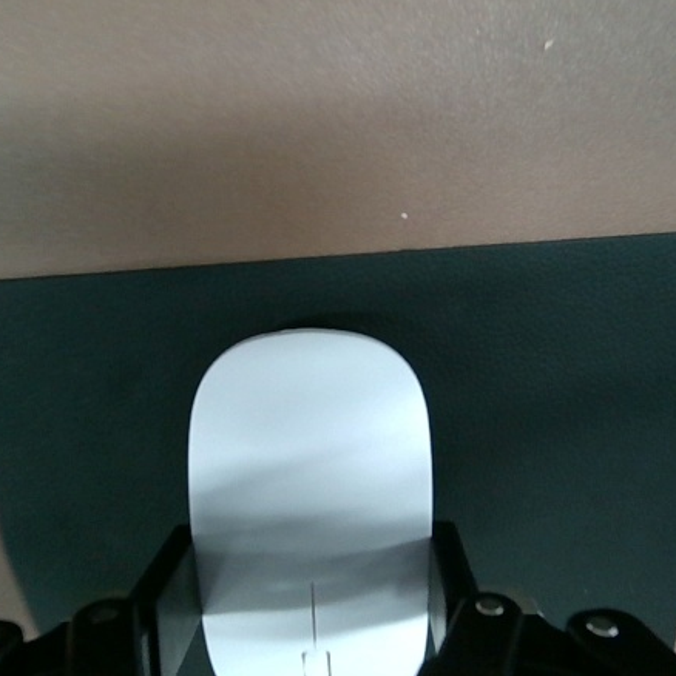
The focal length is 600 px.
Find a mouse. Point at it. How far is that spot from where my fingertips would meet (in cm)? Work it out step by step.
Where the fingertips would meet: at (316, 550), depth ≈ 16.4 cm
Mouse: at (309, 434), depth ≈ 13.8 cm
Ahead = object depth - fingertip depth = 13.8 - 16.4 = -2.6 cm
Right of the fingertips ≈ 0.0 cm
Down from the fingertips ≈ -3.7 cm
Total distance = √(ahead² + right² + down²) = √((-2.6)² + 0.0² + (-3.7)²) = 4.5 cm
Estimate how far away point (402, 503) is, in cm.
14.2
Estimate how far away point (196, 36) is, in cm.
13.0
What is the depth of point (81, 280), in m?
0.147
